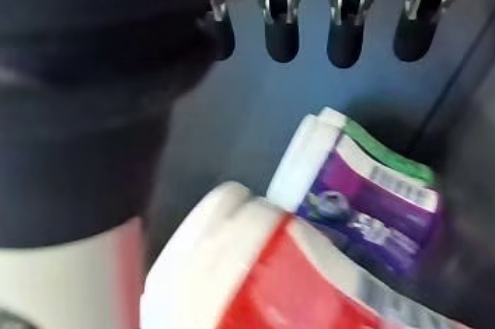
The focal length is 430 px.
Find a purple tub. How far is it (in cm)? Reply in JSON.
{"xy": [375, 206], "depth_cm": 25.5}
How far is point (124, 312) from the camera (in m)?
0.078
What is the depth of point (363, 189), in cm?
25.9
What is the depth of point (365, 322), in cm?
13.5
